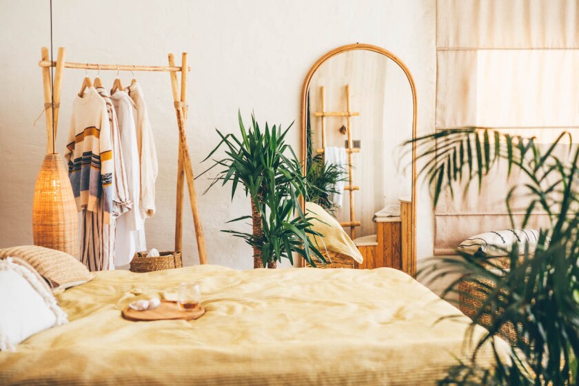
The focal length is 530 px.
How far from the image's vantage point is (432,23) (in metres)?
4.07

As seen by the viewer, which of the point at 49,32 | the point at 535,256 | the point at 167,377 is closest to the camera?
the point at 535,256

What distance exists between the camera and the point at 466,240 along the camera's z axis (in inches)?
159

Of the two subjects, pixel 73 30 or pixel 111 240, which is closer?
pixel 111 240

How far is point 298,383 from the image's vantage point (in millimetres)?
1553

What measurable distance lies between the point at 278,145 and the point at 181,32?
3.98ft

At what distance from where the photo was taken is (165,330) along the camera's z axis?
1.83 m

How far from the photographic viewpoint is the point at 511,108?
13.3 ft

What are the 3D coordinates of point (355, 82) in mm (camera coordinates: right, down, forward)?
(509, -856, 4066)

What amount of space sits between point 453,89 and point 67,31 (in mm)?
2918

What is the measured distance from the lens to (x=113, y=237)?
325cm

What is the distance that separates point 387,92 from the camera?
13.4 ft

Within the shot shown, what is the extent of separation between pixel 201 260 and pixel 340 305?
5.13 ft

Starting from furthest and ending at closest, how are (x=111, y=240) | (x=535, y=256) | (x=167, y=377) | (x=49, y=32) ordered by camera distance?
1. (x=49, y=32)
2. (x=111, y=240)
3. (x=167, y=377)
4. (x=535, y=256)

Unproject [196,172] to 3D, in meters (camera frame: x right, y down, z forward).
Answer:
(-0.71, -0.15, 4.00)

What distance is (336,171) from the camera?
160 inches

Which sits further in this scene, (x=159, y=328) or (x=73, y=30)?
(x=73, y=30)

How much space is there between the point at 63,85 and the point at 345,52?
2.11 metres

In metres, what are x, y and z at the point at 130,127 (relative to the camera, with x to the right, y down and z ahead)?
(-0.99, -0.41, 3.28)

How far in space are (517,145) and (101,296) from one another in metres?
1.84

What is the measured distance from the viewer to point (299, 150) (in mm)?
4066

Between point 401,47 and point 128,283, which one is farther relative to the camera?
point 401,47

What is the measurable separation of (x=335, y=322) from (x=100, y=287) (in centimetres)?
117
